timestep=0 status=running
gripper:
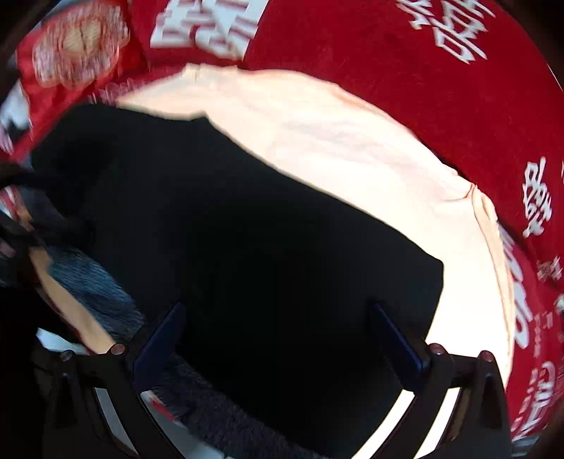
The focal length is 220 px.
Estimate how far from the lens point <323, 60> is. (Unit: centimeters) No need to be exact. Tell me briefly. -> From the lens, point <323, 60> is about 32 centimeters away.
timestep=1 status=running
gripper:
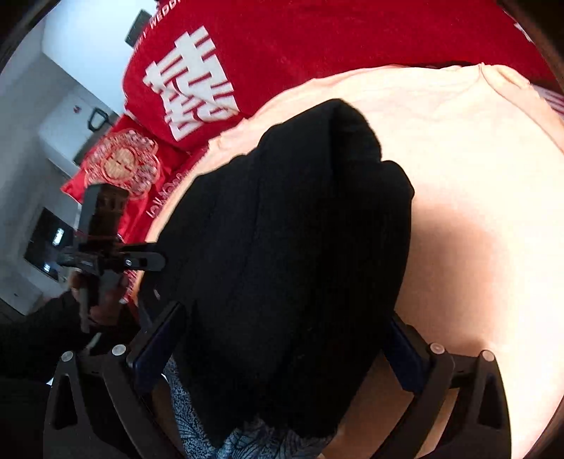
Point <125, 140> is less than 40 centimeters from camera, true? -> no
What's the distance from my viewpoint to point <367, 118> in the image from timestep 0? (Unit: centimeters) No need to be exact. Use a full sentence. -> Point <367, 118> in the image from timestep 0 appears at a camera distance of 35 centimeters.
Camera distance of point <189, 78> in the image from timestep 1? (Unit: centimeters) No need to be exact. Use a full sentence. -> Looking through the camera, point <189, 78> in the image from timestep 1 is about 47 centimeters away.
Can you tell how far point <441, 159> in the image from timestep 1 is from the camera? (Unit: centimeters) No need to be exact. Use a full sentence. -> The camera depth at point <441, 159> in the image from timestep 1 is 12 centimeters.
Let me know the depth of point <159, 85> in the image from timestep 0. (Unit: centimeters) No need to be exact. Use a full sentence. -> Seen from the camera, point <159, 85> in the image from timestep 0 lies at a depth of 35 centimeters.
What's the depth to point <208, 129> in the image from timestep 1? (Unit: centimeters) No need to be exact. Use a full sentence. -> The depth of point <208, 129> in the image from timestep 1 is 60 centimeters.
